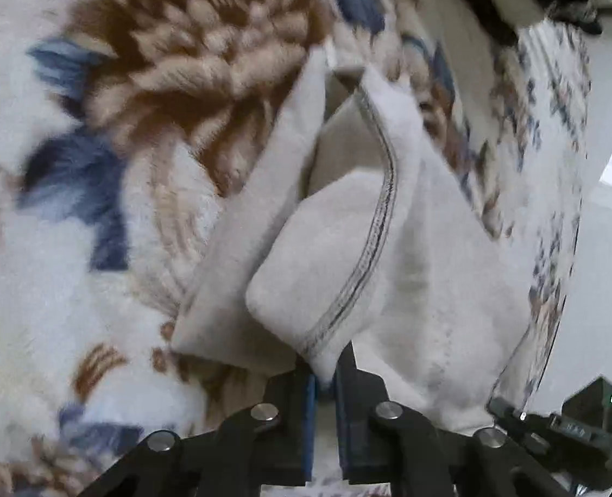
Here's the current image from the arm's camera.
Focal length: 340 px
depth of the flowered fleece blanket at (47, 216)
A: 53 millimetres
B: 98 millimetres
Answer: B: 98 millimetres
Tell me how far into the scene the spot at pixel (557, 257) sits, measured from the camera.
A: 1124 millimetres
B: 533 millimetres
Answer: B: 533 millimetres
Which would the camera see as farther away: the spot at pixel (74, 178) or the spot at pixel (238, 87)?
A: the spot at pixel (238, 87)
B: the spot at pixel (74, 178)
Answer: A: the spot at pixel (238, 87)
Taking the spot at pixel (64, 300) as the reference, how far behind it is the spot at pixel (579, 145) in depth?
A: 507 millimetres
B: 295 millimetres
C: 871 millimetres
Answer: A: 507 millimetres
What's the length of the vector from the flowered fleece blanket at (47, 216) to the spot at pixel (579, 145)?
A: 1946 millimetres
B: 984 millimetres
Answer: B: 984 millimetres
How far from the camera would you say the spot at pixel (386, 66) is?
A: 550 millimetres
B: 199 millimetres
C: 331 millimetres
D: 915 millimetres
Answer: B: 199 millimetres
